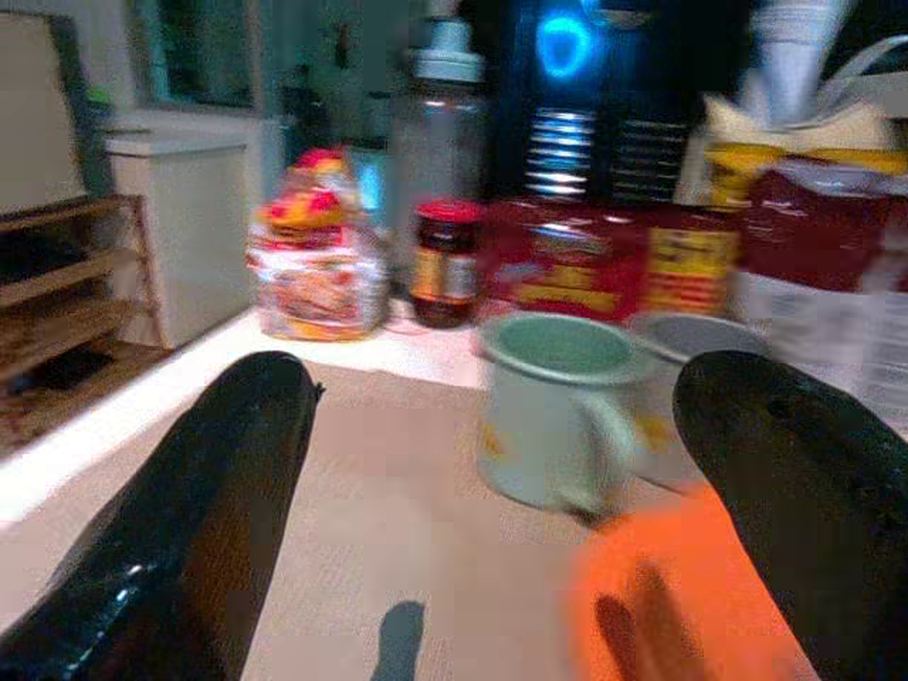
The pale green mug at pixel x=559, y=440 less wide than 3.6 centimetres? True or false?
False.

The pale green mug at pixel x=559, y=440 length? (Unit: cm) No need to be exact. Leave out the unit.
11

